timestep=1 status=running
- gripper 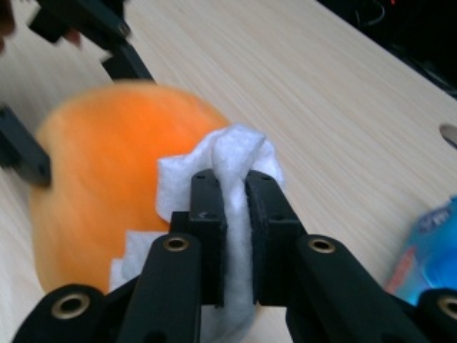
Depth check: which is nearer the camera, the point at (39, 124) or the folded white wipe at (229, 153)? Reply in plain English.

Weighing the point at (39, 124) against the folded white wipe at (229, 153) for camera distance, the nearer is the folded white wipe at (229, 153).

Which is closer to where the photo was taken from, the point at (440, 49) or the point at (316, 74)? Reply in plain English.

From the camera's viewpoint, the closer of the point at (440, 49) and the point at (316, 74) is the point at (316, 74).

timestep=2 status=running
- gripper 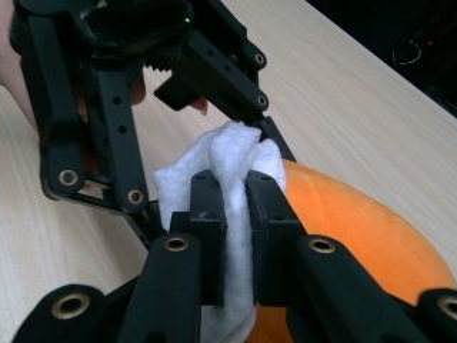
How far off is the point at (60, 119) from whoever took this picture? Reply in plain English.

The point at (60, 119) is at a depth of 9.2 cm.

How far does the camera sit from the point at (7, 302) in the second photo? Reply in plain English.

The camera's distance to the point at (7, 302) in the second photo comes out to 16.5 cm.

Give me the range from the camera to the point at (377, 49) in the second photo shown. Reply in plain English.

The z-distance from the camera to the point at (377, 49) in the second photo shown is 153.3 cm.

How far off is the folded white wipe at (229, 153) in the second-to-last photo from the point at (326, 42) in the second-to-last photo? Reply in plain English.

The real-world distance between the point at (326, 42) in the second-to-last photo and the folded white wipe at (229, 153) in the second-to-last photo is approximately 40.9 cm.

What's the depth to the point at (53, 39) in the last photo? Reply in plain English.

The distance between the lens and the point at (53, 39) in the last photo is 9.4 cm.

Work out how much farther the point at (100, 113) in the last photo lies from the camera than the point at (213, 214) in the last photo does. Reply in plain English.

Taking the point at (213, 214) in the last photo as the reference, the point at (100, 113) in the last photo is farther away by 3.5 cm.

